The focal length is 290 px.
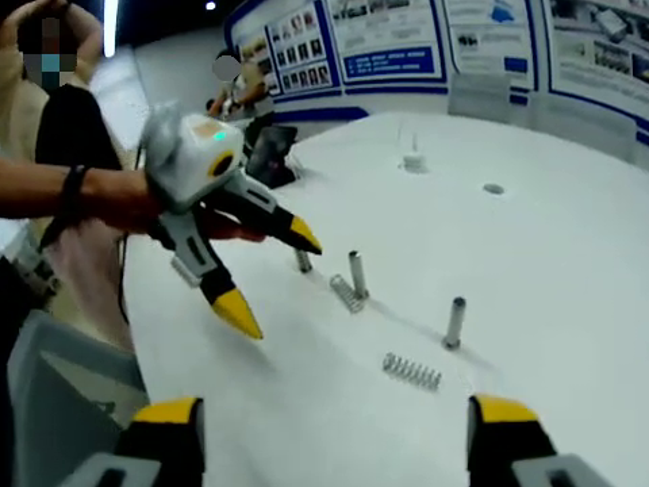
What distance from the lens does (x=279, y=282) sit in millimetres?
358

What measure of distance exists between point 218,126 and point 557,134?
102.9 cm

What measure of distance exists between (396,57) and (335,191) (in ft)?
7.264

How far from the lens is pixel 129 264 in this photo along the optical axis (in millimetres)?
525

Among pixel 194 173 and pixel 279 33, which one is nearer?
pixel 194 173

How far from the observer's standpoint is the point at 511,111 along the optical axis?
1576 millimetres

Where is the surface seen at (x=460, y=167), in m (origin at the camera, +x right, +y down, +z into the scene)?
(0.285, -0.167, 0.539)

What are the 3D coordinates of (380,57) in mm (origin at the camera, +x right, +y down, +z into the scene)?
(481, -1703, 2147)

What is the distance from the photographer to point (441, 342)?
234 mm

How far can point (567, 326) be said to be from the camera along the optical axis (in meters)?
0.200

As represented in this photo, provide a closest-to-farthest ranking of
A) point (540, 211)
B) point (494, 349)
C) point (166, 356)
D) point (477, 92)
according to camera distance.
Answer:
point (494, 349)
point (166, 356)
point (540, 211)
point (477, 92)

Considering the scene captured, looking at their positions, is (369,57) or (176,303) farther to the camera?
(369,57)

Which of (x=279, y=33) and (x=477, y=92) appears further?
(x=279, y=33)

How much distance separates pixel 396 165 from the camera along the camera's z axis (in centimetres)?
59.6

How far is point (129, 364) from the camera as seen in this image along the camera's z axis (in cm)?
28.4

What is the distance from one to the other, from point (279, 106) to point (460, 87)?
8.904 feet

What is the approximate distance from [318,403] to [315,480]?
0.228 feet

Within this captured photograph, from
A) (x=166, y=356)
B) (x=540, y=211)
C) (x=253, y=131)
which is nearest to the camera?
(x=166, y=356)

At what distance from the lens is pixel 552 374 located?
0.170m

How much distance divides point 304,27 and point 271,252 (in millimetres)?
3211

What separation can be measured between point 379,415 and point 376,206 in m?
0.338

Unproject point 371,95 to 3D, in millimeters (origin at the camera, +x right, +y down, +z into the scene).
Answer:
(438, -1464, 2499)

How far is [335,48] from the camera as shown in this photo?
7.935ft
